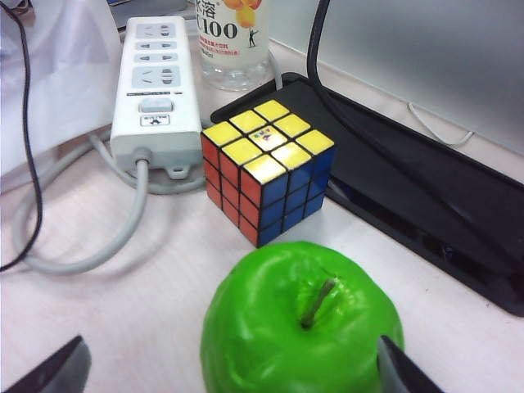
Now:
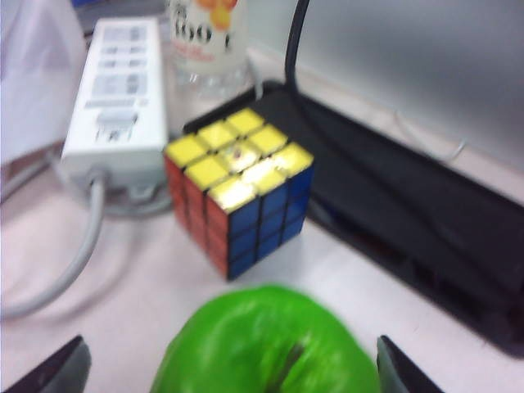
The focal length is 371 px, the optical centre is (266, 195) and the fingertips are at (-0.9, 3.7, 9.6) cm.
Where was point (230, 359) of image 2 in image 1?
[273, 293]
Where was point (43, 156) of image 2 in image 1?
[89, 139]
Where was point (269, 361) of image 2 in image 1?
[304, 296]
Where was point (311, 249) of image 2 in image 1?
[331, 223]
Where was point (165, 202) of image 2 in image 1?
[199, 181]
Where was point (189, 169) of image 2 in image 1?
[225, 148]
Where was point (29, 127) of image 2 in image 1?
[76, 113]
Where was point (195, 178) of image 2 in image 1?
[231, 155]
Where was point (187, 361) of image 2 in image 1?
[237, 295]
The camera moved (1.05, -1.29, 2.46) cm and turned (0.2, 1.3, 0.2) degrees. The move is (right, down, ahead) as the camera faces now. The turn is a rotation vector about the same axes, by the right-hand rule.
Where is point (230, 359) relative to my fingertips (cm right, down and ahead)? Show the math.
In image 1: (273, 293)
Lens distortion: small
Without the rotation = (273, 293) rotated by (-0.2, -1.3, -0.2) degrees = (265, 294)
Parallax in y = 294 − 359 = -65 px
Pixels from centre = 294 − 195 = 99 px
Depth = (focal length × move down − pixels from centre × move ahead) / parallax = (371 × (-1.29) − 99 × 2.46) / (-65) = (-478.59 − 243.54) / (-65) = -722.13 / (-65) = 11.1 cm
Right of the camera = (x − centre x) × depth / focal length = (230 − 266) × 11.1 / 371 = -1.1 cm
Down from the camera = (y − centre y) × depth / focal length = (359 − 195) × 11.1 / 371 = 4.9 cm
Offset = (right, down, depth) − fingertips = (-1.1, 4.9, 11.1) − (-0.9, 3.7, 9.6) = (-0.2, 1.2, 1.5) cm
Is that point where the fingertips would close? maybe
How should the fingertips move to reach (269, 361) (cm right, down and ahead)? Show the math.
In image 1: (304, 296)
Lens distortion: small
Without the rotation = (304, 296) rotated by (-0.2, -1.3, -0.2) degrees = (296, 297)
Parallax in y = 297 − 361 = -64 px
Pixels from centre = 297 − 195 = 102 px
Depth = (focal length × move down − pixels from centre × move ahead) / parallax = (371 × (-1.29) − 102 × 2.46) / (-64) = (-478.59 − 250.92) / (-64) = -729.51 / (-64) = 11.4 cm
Right of the camera = (x − centre x) × depth / focal length = (269 − 266) × 11.4 / 371 = 0.1 cm
Down from the camera = (y − centre y) × depth / focal length = (361 − 195) × 11.4 / 371 = 5.1 cm
Offset = (right, down, depth) − fingertips = (0.1, 5.1, 11.4) − (-0.9, 3.7, 9.6) = (1.0, 1.4, 1.8) cm
Is that point where the fingertips would close? no
